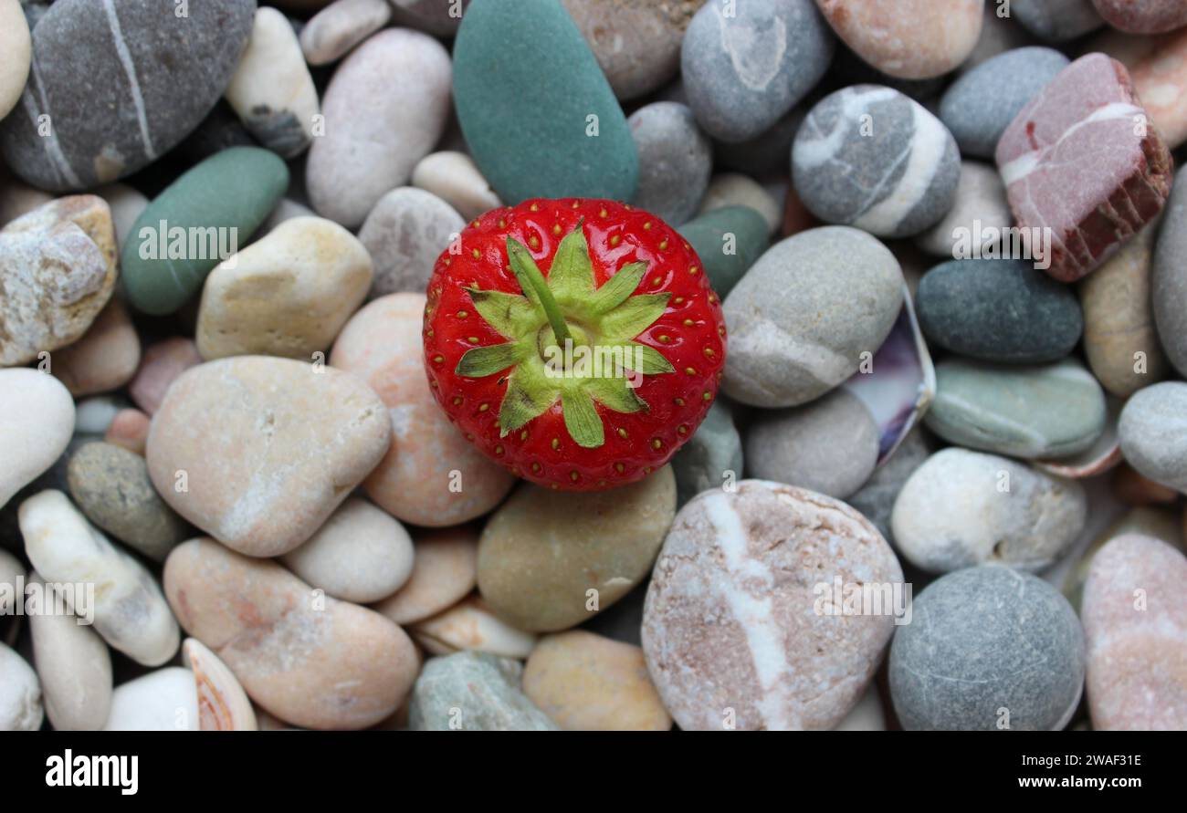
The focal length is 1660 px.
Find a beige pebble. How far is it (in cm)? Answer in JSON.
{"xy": [291, 638], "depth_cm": 20.2}
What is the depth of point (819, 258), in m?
0.199
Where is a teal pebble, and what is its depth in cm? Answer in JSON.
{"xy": [193, 210], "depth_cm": 19.7}
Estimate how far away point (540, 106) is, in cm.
19.9
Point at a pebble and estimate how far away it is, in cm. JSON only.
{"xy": [763, 610], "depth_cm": 19.9}
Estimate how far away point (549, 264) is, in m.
0.181
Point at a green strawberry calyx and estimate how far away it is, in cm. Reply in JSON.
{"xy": [569, 340], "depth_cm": 18.0}
